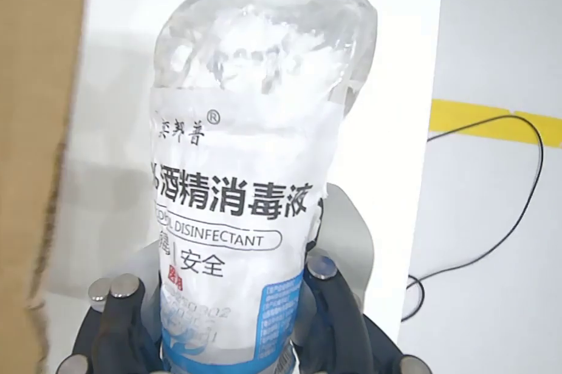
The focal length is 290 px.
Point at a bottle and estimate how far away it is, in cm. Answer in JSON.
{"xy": [263, 60], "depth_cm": 5.9}
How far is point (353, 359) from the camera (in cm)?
6.4
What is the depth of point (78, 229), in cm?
26.4
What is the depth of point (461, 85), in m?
0.872
